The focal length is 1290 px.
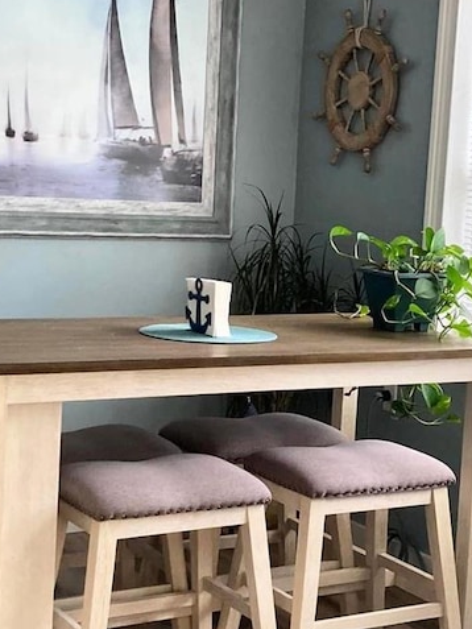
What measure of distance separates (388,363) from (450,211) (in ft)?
3.44

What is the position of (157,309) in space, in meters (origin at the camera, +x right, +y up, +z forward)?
(-0.29, 0.02, 4.76)

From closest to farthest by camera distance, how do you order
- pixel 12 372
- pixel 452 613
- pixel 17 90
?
1. pixel 12 372
2. pixel 452 613
3. pixel 17 90

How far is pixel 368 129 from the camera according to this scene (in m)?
4.53

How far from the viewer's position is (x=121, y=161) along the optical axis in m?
4.59

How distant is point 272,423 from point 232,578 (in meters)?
0.45

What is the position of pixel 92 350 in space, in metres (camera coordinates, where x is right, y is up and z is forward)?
(-0.33, -0.08, 3.01)

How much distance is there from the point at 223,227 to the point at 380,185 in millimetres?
646

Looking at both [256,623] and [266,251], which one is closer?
[256,623]

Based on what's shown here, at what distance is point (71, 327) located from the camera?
3.36m

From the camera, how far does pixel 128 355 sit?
297 centimetres

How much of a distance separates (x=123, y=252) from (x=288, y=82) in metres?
0.92

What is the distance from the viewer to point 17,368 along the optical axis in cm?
277

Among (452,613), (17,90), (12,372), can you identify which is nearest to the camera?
(12,372)

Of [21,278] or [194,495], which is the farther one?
[21,278]

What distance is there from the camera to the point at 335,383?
3252mm

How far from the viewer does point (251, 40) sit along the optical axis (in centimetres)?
480

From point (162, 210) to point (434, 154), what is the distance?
103cm

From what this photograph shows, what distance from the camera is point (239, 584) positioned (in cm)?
356

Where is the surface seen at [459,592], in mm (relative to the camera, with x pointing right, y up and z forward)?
(625, -779, 3593)

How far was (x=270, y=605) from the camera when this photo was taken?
313cm

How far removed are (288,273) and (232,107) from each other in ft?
2.12

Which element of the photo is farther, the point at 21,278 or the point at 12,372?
the point at 21,278
